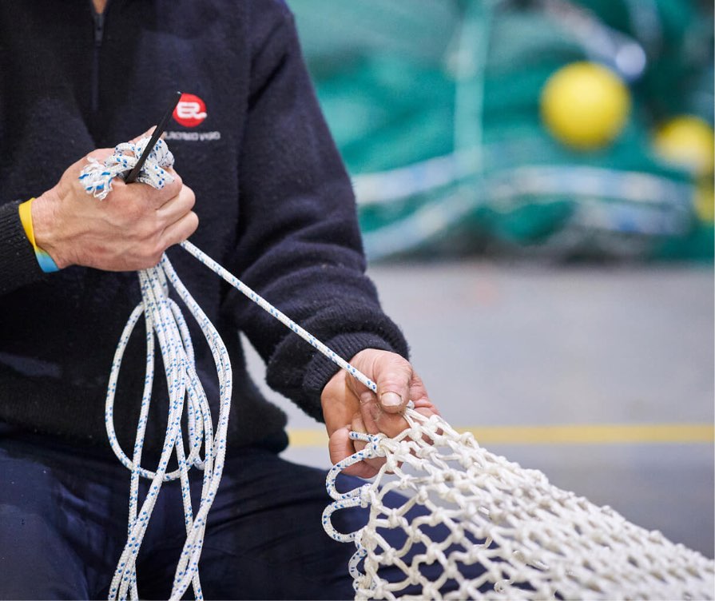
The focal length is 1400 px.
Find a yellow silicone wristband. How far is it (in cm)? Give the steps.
Position in the image: (30, 236)
Edges: (21, 204), (49, 272)
Apparent size = √((49 - 21)² + (272 - 204)²) = 74 px
Actual size ≈ 7.3 cm
Distance from the camera = focal length · actual size / apparent size = 1400 · 7.3 / 74 = 138.1 cm
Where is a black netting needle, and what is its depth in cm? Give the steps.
Position in the image: (153, 139)
Edges: (128, 183), (180, 92)
Apparent size = √((180 - 128)² + (183 - 92)²) = 105 px
Actual size ≈ 9.7 cm
Distance from the camera = focal length · actual size / apparent size = 1400 · 9.7 / 105 = 129.3 cm
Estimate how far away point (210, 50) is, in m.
1.582
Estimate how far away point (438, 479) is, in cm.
124.3
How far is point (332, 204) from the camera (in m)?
1.616
